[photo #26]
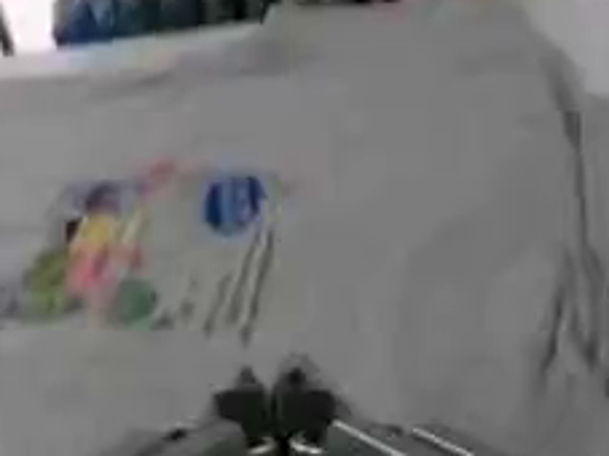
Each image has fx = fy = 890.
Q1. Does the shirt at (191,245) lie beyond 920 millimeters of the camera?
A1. Nope.

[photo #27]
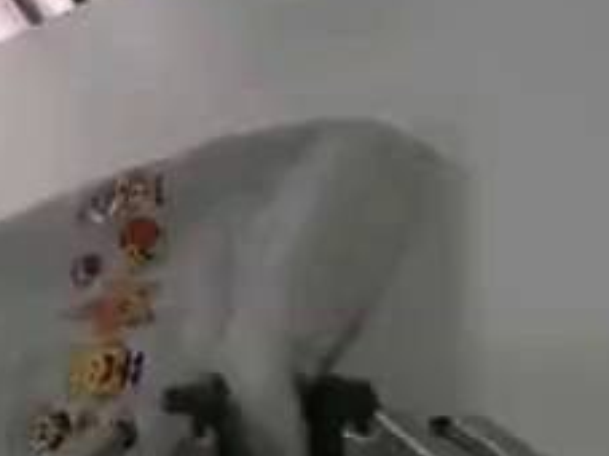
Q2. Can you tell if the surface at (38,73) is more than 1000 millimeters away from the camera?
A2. Nope.

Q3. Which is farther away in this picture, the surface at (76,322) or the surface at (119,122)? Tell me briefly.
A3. The surface at (119,122) lies farther out.

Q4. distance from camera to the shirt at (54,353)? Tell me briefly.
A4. About 284 millimeters.

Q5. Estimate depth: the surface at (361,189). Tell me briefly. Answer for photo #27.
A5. The camera is 265 millimeters from the surface at (361,189).

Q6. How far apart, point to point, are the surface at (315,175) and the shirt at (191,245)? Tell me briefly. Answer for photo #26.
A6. About 94 millimeters, straight-line.

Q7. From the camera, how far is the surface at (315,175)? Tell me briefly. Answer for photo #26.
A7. It's roughly 551 millimeters from the lens.

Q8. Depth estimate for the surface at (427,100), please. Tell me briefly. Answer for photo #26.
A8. Estimated at 610 millimeters.

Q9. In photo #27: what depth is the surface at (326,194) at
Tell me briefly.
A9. I'd say 263 millimeters.

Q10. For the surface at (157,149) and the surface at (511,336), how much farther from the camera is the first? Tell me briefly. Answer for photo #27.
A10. 156 millimeters farther.

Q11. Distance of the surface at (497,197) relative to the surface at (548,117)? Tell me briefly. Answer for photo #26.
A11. Somewhere around 94 millimeters.

